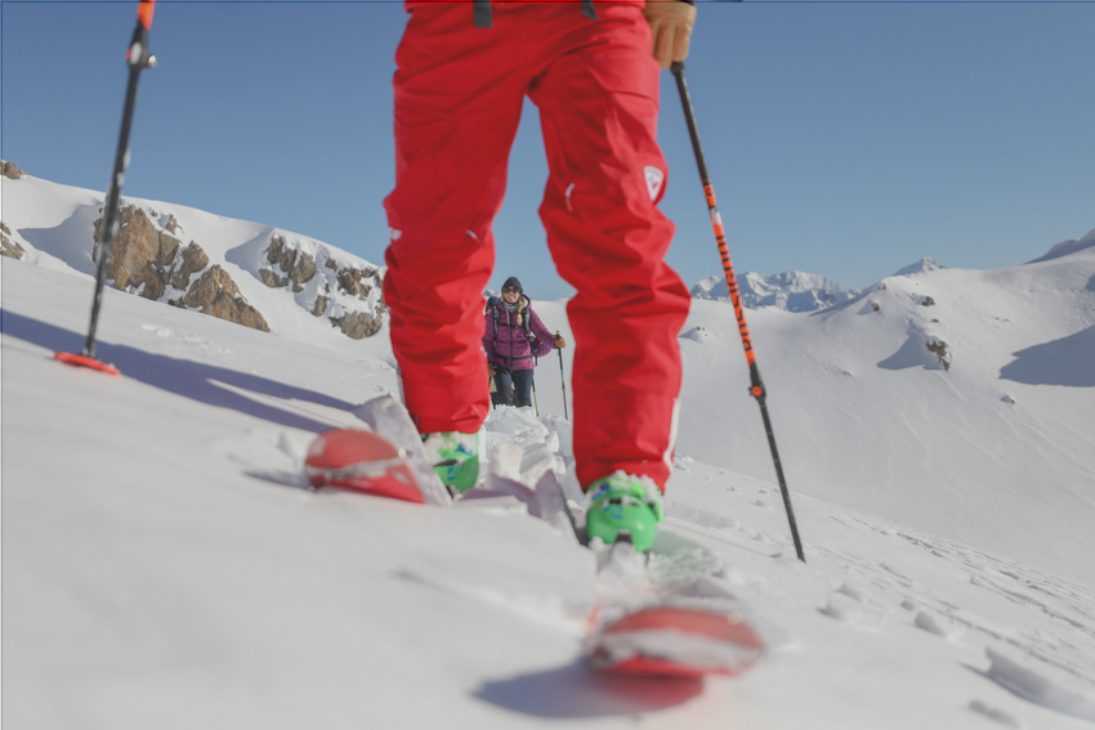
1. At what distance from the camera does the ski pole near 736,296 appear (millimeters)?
roughly 1474 mm
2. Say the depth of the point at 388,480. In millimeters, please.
roughly 1007 mm
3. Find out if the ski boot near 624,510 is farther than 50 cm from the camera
yes
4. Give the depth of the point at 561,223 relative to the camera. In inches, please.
roughly 48 in
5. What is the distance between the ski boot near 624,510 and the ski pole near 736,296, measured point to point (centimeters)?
roughly 58 cm
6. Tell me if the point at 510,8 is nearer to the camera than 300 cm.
yes
